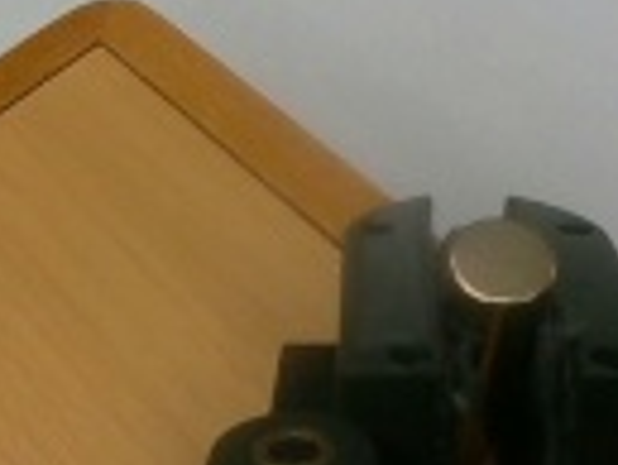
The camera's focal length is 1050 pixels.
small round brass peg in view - true
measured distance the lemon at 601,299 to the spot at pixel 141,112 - not in the image
